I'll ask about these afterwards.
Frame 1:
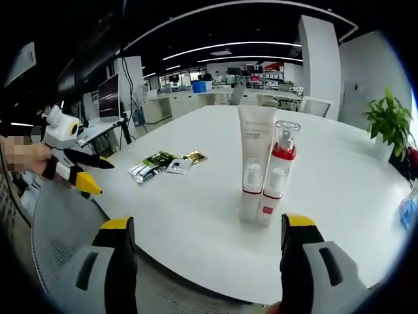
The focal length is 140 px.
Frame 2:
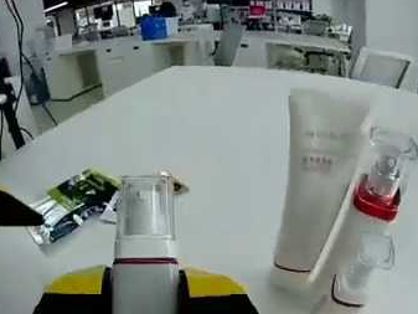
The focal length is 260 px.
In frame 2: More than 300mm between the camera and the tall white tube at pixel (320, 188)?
no
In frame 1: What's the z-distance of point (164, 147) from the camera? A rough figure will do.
It's roughly 531mm from the lens.
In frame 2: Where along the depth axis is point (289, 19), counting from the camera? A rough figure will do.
I'd say 4542mm.
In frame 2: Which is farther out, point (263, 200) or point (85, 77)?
That would be point (85, 77).
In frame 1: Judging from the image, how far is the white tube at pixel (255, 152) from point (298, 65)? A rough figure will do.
Best guess: 6099mm.
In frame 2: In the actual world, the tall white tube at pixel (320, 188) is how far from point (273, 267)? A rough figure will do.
About 101mm.
